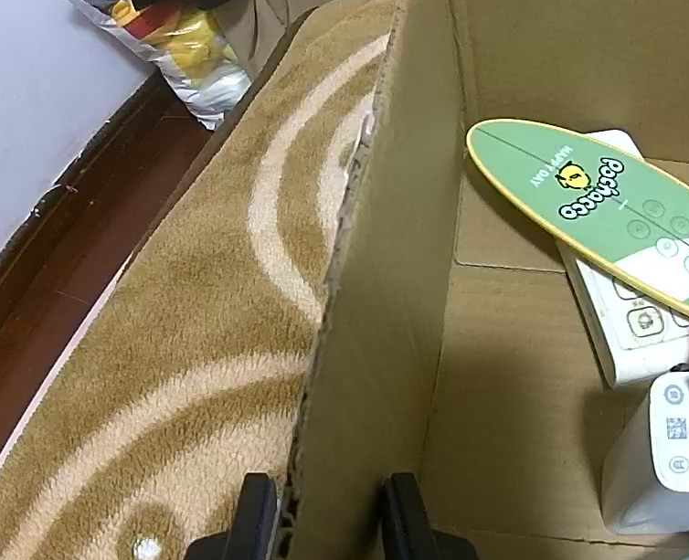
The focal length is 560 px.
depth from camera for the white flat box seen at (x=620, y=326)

roughly 167 millimetres

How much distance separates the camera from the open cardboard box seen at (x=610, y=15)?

roughly 176 millimetres

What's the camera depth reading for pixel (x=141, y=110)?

roughly 1067 millimetres

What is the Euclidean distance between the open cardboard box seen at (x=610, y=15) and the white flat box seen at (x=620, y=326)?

roughly 114 millimetres

